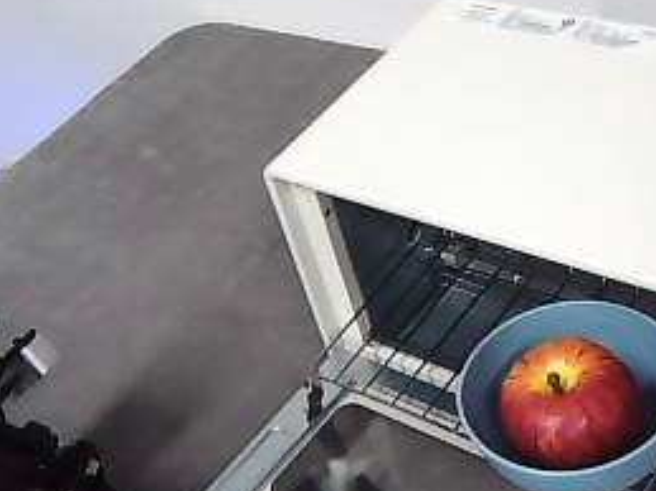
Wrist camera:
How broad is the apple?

~71 millimetres

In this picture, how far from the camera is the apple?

~579 millimetres

